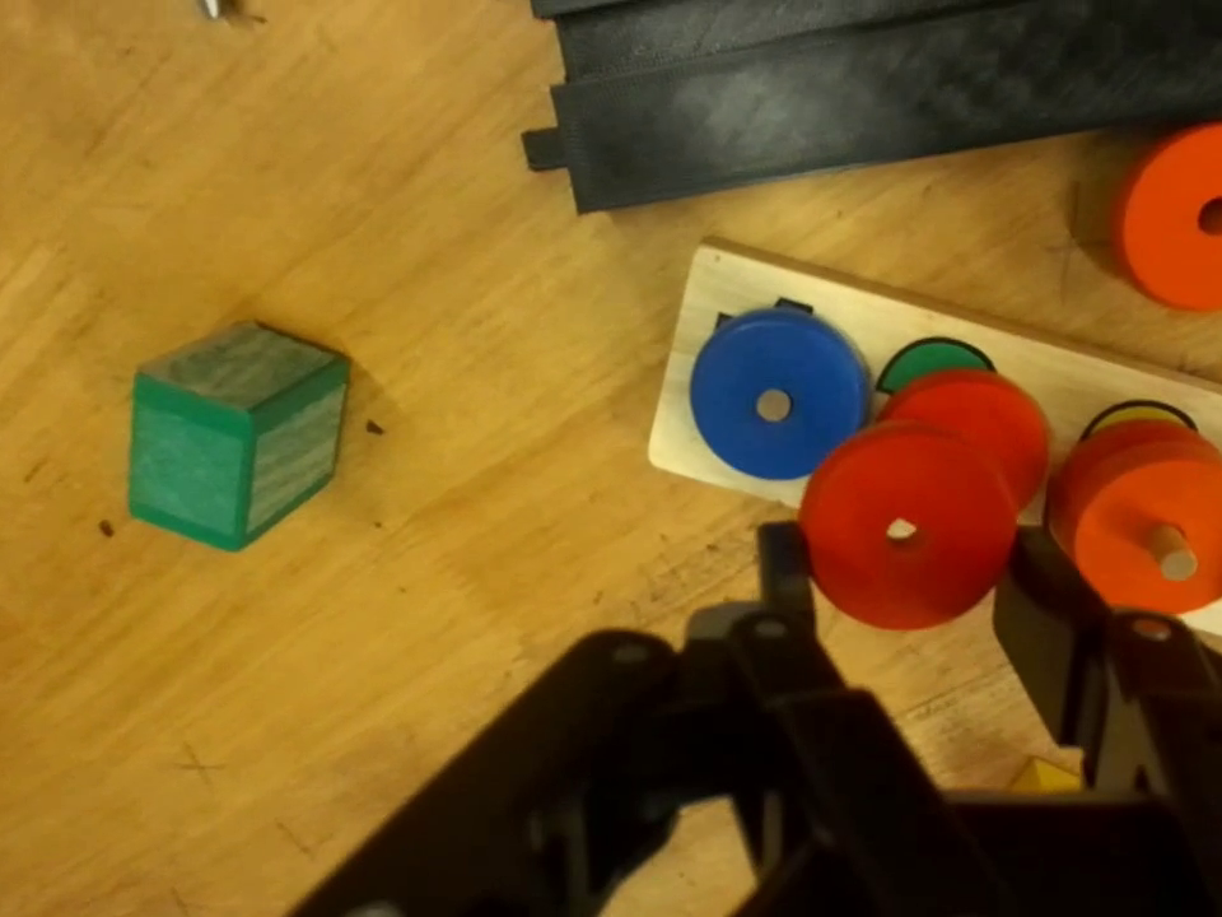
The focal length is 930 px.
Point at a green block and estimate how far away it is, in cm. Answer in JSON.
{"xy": [194, 459], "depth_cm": 20.0}
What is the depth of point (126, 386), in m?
0.243
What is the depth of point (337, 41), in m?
0.201
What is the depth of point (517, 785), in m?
0.095
